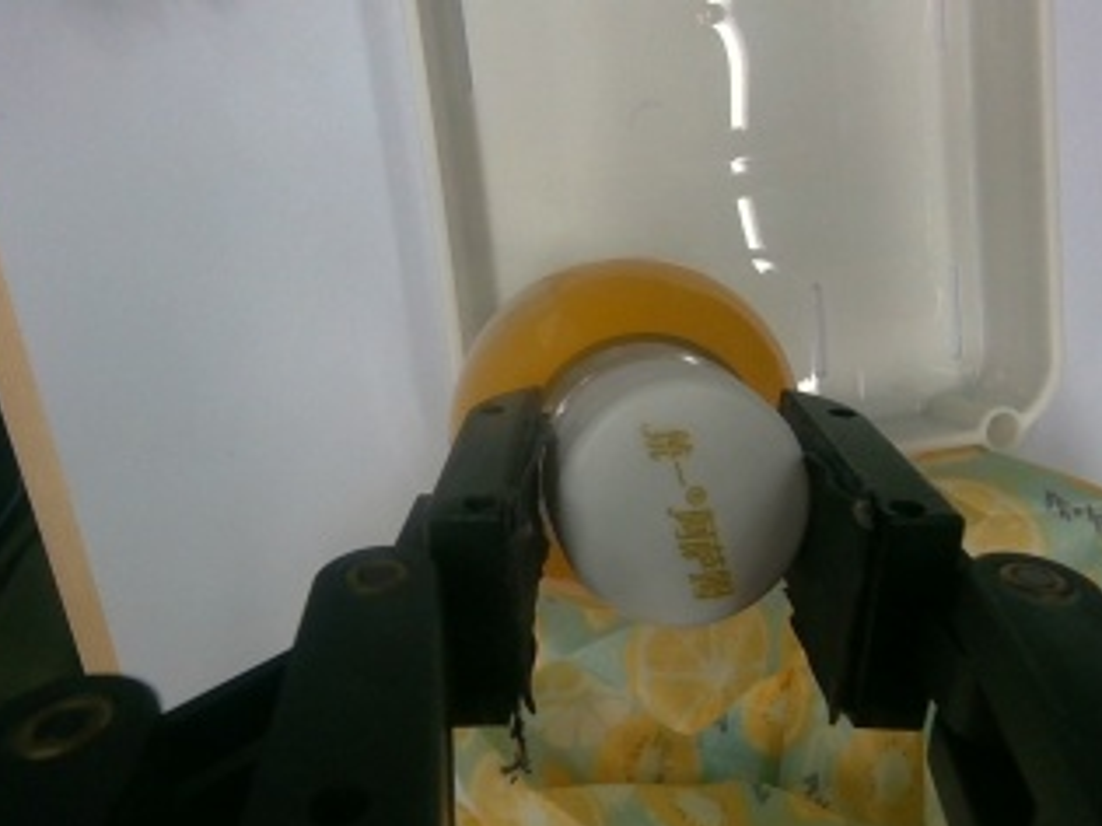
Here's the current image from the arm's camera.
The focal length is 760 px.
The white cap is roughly 1.2 inches across.
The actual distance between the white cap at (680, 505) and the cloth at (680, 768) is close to 9.6 inches.
